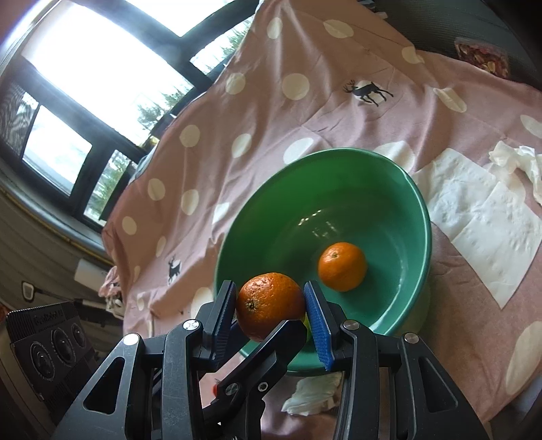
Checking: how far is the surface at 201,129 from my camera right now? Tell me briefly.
The depth is 0.521m.
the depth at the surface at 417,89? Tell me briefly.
Depth: 0.253m.
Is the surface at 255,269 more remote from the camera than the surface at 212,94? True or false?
false
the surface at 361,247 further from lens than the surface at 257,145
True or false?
false
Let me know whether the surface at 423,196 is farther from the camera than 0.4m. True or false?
false
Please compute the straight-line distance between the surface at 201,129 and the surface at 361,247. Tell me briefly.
It's about 0.530m.
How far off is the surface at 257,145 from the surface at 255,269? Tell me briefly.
Somewhere around 0.321m.
